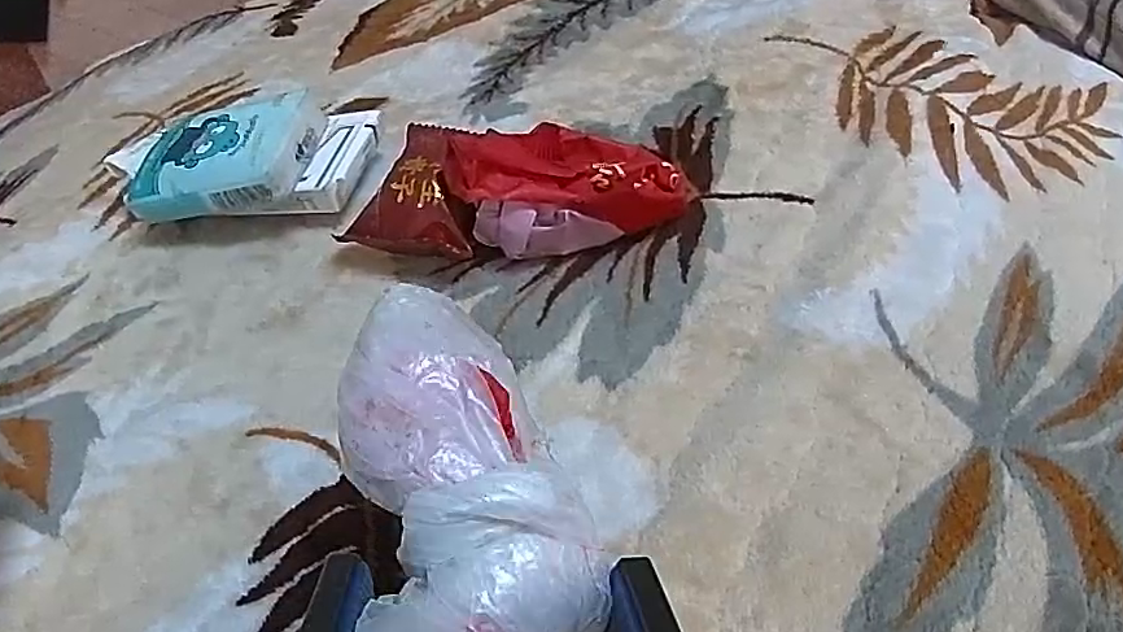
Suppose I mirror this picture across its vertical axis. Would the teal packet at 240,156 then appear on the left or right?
Right

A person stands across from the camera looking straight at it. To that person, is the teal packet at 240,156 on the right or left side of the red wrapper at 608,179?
Right

